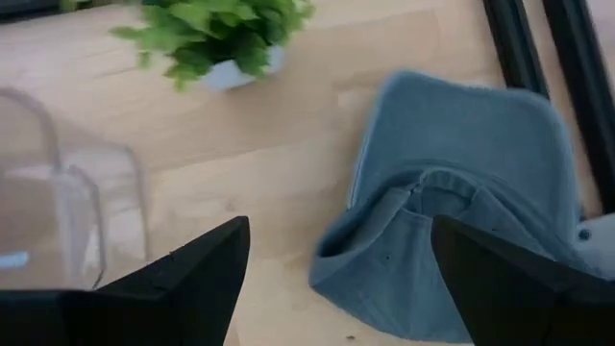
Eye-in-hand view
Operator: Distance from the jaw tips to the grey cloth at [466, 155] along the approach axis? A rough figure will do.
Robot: That'd be 0.14 meters.
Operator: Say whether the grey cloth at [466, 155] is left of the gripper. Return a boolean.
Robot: false
